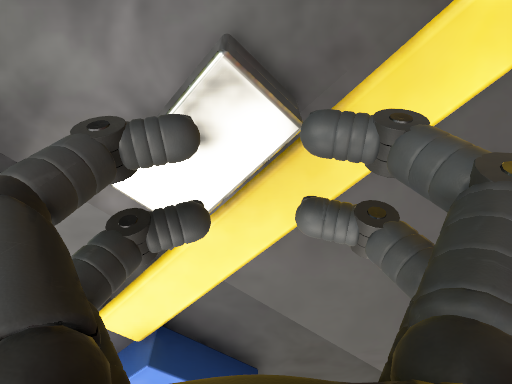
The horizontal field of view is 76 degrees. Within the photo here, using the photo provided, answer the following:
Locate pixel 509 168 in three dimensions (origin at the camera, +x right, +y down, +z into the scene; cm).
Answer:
(5.6, -0.5, 7.3)

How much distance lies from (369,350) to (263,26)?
309mm

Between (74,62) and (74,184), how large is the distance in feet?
0.344

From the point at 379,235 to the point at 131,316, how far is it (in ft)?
0.786

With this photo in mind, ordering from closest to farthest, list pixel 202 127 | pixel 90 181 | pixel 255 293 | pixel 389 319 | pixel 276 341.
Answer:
1. pixel 90 181
2. pixel 202 127
3. pixel 255 293
4. pixel 389 319
5. pixel 276 341

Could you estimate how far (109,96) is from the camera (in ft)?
0.559

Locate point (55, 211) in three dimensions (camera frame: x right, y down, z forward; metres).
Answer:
(-0.050, 0.005, 0.082)

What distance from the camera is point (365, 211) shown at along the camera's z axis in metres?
0.121

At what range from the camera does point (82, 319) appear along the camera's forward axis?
51 millimetres

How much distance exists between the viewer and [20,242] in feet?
0.193

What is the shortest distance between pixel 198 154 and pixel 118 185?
0.149 feet

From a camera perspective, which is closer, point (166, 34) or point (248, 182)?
point (166, 34)

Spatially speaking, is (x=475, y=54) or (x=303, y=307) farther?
(x=303, y=307)

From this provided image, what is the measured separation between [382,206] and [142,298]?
21.3 centimetres

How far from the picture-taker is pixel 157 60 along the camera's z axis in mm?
160

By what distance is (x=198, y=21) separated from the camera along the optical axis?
150mm

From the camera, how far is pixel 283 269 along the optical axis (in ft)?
0.825

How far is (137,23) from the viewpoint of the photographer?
0.151m

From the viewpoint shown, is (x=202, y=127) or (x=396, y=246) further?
(x=202, y=127)

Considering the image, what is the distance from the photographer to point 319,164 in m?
0.192

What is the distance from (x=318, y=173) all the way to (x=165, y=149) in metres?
0.114

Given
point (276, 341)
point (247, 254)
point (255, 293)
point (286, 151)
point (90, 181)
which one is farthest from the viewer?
point (276, 341)

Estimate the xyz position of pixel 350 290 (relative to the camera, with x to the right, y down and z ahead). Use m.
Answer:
(0.077, 0.080, 0.268)
